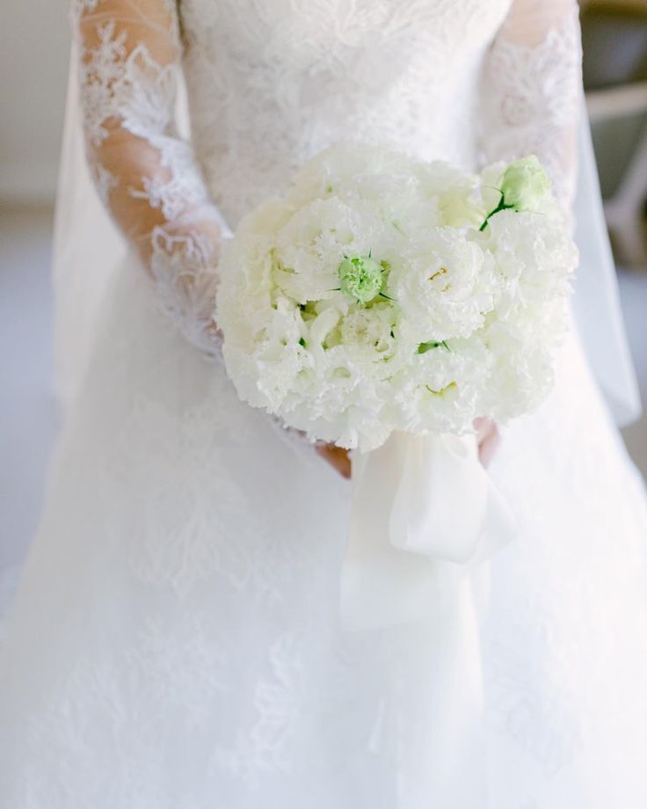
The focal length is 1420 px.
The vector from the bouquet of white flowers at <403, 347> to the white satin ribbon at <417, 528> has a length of 0.172 m.
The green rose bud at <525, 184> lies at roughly 0.977 m from the camera.
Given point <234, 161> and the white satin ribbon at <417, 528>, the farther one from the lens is point <234, 161>.
